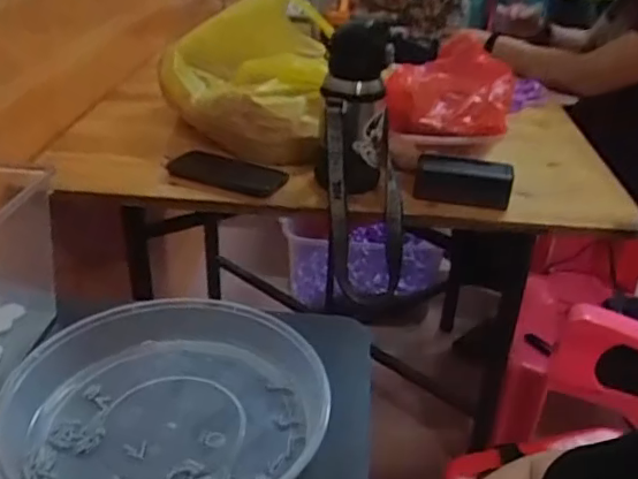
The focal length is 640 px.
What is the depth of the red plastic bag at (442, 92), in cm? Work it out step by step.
Opposite edges: (386, 86), (514, 86)
True size ≈ 19.0 cm
Size in the image = 514 − 386 = 128 px
Distance = focal length × true size ÷ size in the image = 640 × 19.0 ÷ 128 = 95.0 cm
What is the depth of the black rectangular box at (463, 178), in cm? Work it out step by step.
Opposite edges: (415, 174), (512, 188)
True size ≈ 13.5 cm
Size in the image = √((512 − 415)² + (188 − 174)²) = 98 px
Distance = focal length × true size ÷ size in the image = 640 × 13.5 ÷ 98 = 88.2 cm
